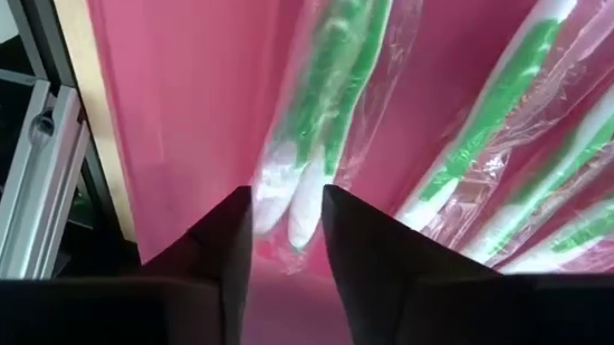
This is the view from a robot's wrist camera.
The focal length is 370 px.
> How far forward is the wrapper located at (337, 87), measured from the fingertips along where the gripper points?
0.8 centimetres along the approach axis.
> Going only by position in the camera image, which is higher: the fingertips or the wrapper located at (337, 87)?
The wrapper located at (337, 87) is higher in the camera image.
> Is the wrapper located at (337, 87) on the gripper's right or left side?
Right, no doubt.
